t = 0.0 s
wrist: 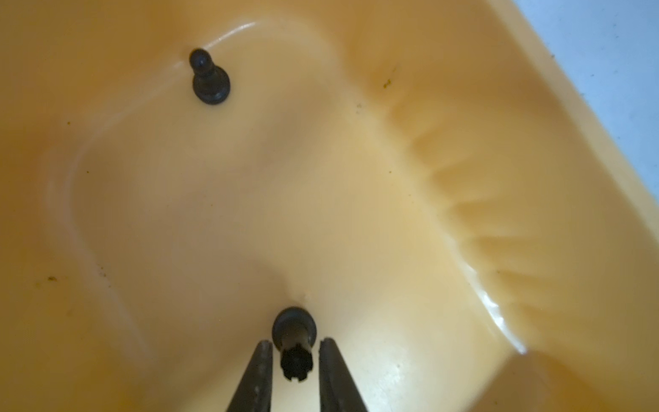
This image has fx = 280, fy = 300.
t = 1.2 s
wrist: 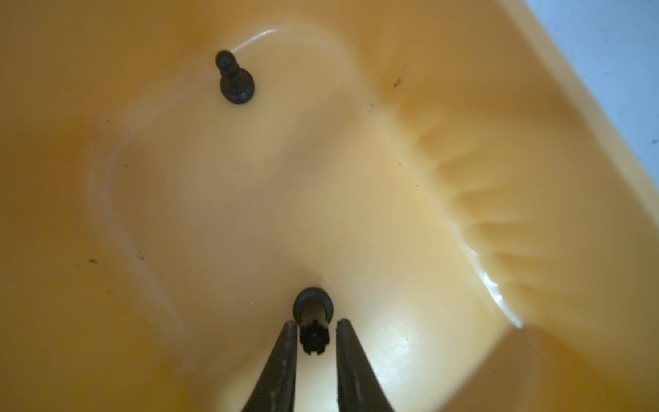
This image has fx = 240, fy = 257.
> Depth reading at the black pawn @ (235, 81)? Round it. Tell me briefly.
About 11cm.
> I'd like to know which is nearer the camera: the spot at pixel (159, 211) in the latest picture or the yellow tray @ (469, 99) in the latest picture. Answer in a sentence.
The yellow tray @ (469, 99) in the latest picture is the nearer one.
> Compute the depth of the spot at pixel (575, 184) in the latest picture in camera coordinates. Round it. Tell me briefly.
Its depth is about 7cm.
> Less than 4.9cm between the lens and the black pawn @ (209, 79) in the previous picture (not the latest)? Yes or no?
No
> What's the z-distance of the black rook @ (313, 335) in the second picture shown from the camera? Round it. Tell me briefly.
The depth is 9cm.
